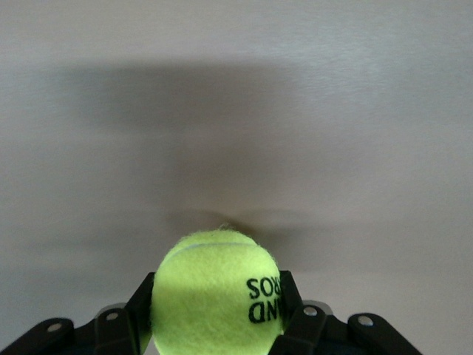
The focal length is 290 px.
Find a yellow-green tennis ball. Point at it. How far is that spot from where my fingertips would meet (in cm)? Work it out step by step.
Where the fingertips would meet: at (219, 282), depth ≈ 16.4 cm
Yellow-green tennis ball: at (217, 303), depth ≈ 11.8 cm
Ahead = object depth - fingertip depth = 11.8 - 16.4 = -4.6 cm
Right of the fingertips ≈ 0.2 cm
Down from the fingertips ≈ -0.8 cm
Straight-line distance = √(ahead² + right² + down²) = √((-4.6)² + 0.2² + (-0.8)²) = 4.7 cm
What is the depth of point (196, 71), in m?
0.141
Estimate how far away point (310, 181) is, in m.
0.157
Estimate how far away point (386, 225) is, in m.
0.164
